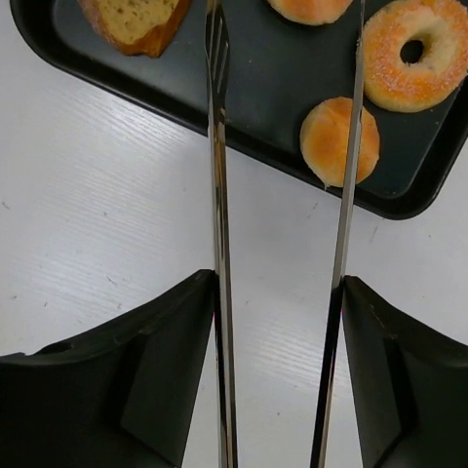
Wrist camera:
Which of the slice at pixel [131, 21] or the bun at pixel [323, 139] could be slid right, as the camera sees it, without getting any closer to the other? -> the bun
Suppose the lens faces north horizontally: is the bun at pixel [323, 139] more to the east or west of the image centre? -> east
